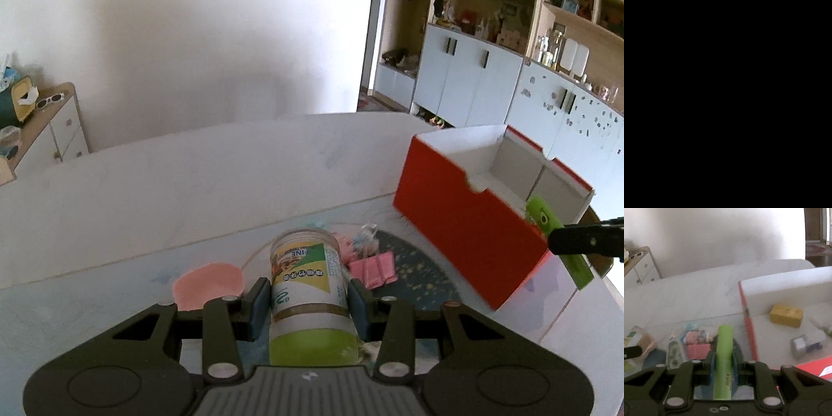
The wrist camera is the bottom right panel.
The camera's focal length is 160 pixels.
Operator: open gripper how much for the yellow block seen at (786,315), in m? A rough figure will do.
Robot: It measures about 0.04 m.
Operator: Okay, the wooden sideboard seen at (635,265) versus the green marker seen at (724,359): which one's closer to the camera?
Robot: I'd say the green marker.
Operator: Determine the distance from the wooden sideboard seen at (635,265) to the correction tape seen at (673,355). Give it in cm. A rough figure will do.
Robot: Roughly 93 cm.
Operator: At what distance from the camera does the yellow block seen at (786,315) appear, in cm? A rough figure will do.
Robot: It's 33 cm away.
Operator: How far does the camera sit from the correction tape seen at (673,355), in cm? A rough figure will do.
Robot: Depth: 33 cm.
